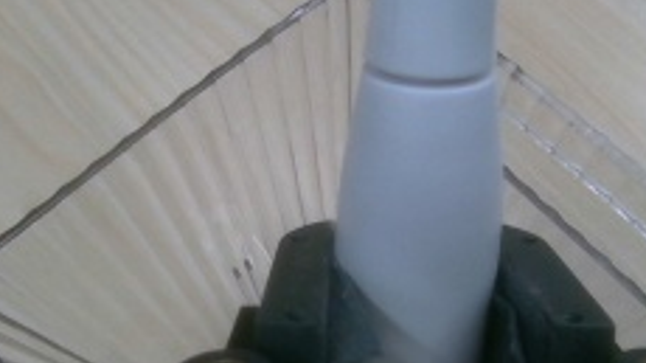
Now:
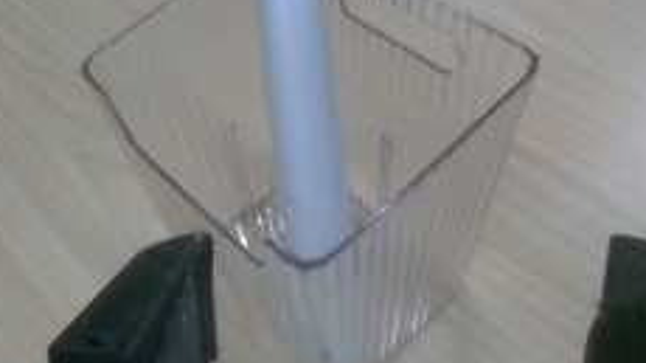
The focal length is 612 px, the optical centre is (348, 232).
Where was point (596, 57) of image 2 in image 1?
out of view
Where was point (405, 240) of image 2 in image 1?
out of view
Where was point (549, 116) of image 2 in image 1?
out of view
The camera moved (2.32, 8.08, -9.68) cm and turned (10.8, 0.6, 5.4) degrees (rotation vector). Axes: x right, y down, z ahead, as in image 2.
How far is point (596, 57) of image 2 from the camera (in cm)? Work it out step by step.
Match in image 1: out of view, so can't triangulate
Depth by eye ≈ 35.0 cm
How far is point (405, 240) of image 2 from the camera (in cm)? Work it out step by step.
Match in image 1: out of view, so can't triangulate
Depth by eye ≈ 16.9 cm
